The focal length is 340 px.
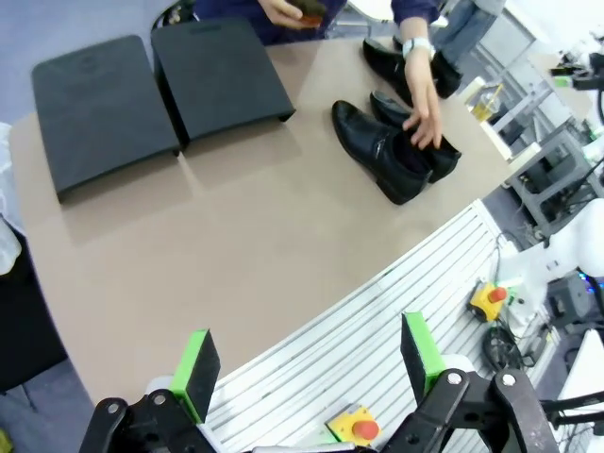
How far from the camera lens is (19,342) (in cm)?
68.9

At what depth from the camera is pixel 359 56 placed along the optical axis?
2.902ft

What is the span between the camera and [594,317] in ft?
5.888

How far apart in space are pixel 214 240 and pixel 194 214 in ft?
0.178

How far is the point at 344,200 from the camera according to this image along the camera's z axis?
0.654m

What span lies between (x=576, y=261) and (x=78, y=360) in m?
1.024

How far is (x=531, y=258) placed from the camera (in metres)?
0.795

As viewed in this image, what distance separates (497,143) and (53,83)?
1642mm

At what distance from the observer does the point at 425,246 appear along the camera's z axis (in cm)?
85.8

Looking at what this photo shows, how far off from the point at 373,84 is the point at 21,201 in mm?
850

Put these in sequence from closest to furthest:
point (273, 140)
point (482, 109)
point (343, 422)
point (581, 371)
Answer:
point (343, 422) < point (273, 140) < point (581, 371) < point (482, 109)

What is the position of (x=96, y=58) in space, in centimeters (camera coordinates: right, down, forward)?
(-35.9, -29.8, 45.6)

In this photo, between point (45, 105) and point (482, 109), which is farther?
point (482, 109)

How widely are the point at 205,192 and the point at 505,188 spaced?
2583 mm

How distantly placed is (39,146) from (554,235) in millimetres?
1180

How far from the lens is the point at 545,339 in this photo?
2.768 feet

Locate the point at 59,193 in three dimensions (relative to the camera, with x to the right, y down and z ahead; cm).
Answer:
(-36.6, -5.8, 41.5)

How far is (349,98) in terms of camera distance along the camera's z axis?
78.5 centimetres

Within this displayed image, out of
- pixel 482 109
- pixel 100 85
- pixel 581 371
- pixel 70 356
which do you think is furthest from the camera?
pixel 482 109

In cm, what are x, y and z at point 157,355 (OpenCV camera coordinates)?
(-21.1, 17.3, 43.3)

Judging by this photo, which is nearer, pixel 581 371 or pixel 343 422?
pixel 343 422

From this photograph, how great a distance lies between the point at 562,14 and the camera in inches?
88.79

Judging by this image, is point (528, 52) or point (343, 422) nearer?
point (343, 422)
